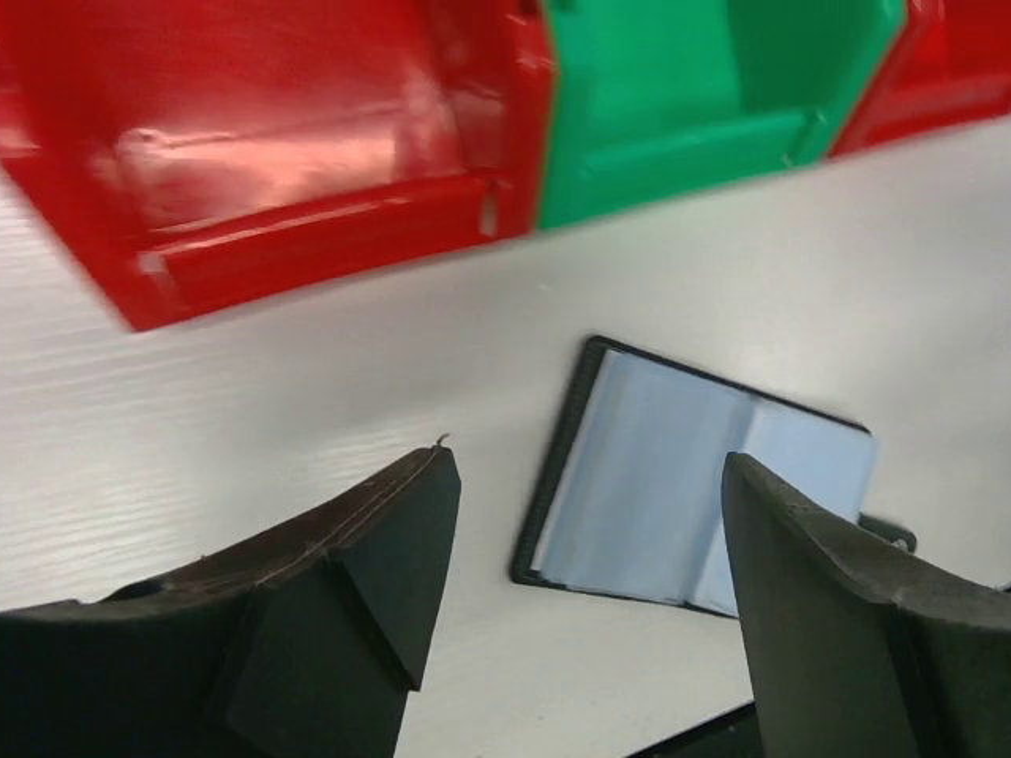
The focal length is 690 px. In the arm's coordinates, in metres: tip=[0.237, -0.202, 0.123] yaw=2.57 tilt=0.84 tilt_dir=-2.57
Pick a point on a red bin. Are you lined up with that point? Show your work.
Red bin: pixel (251, 146)
Going straight down, the gripper lands at: (471, 391)
Error right in the picture: about -0.067 m
Error up in the picture: about 0.080 m
Picture right, in the arm's axes = (cos(yaw), sin(yaw)) = (cos(2.57), sin(2.57)) = (-0.841, 0.541)
Picture up, in the arm's axes = (-sin(yaw), cos(yaw)) = (-0.541, -0.841)
Move = error right * picture right + error up * picture up = -0.067 * (-0.841, 0.541) + 0.080 * (-0.541, -0.841) = (0.013, -0.104) m
Goal = tip + move = (0.237, -0.202) + (0.013, -0.104) = (0.250, -0.306) m
Length of the move = sqrt(0.013^2 + (-0.104)^2) = 0.105 m
Lined up (within 0.02 m)? 0.105 >= 0.02, so no
